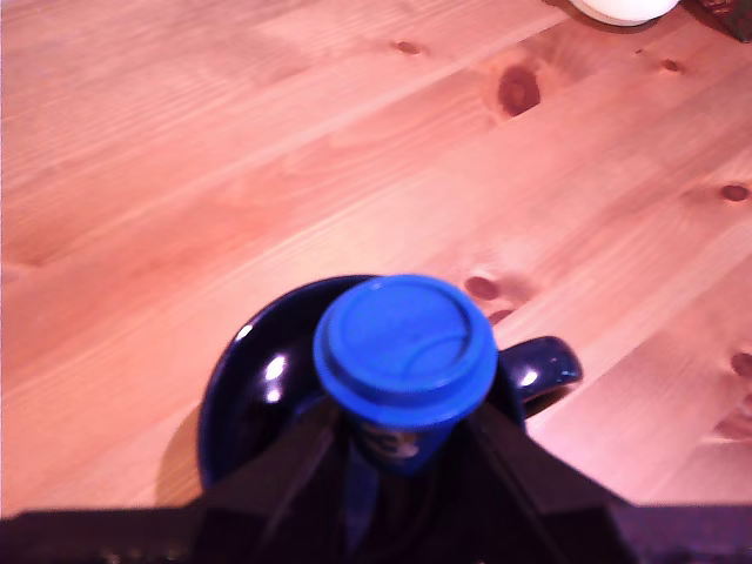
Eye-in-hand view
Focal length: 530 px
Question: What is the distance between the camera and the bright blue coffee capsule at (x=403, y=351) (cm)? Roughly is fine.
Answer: Roughly 9 cm from the viewpoint.

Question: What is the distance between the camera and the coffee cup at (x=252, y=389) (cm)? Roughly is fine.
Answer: Roughly 15 cm from the viewpoint.

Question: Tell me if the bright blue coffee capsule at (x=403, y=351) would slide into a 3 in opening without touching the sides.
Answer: yes

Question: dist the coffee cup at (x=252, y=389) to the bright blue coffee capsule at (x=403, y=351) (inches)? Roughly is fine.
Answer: Approximately 3 in.

